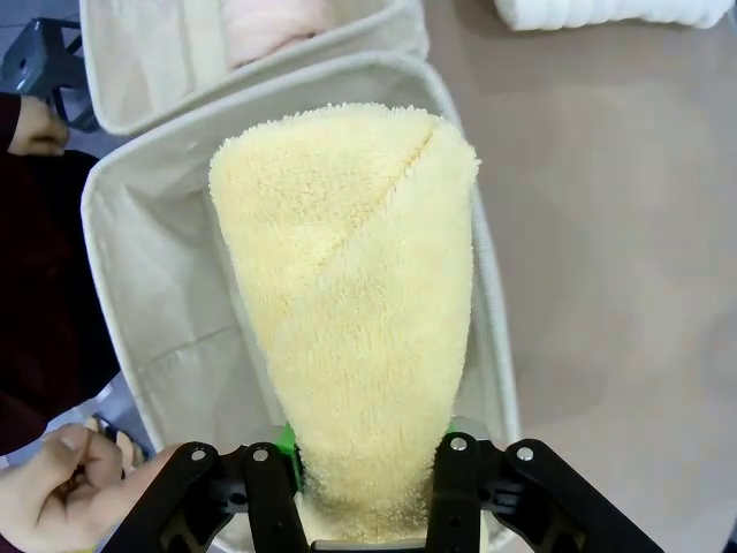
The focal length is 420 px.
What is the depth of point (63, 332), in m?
0.370
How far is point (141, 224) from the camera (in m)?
0.261
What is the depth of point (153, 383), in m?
0.249
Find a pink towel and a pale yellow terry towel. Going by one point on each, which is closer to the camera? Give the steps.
Pink towel: pixel (261, 28), depth ≈ 23.5 cm
Pale yellow terry towel: pixel (343, 201), depth ≈ 8.9 cm
Compare the depths: 8.9 < 23.5
Closer to the camera: pale yellow terry towel
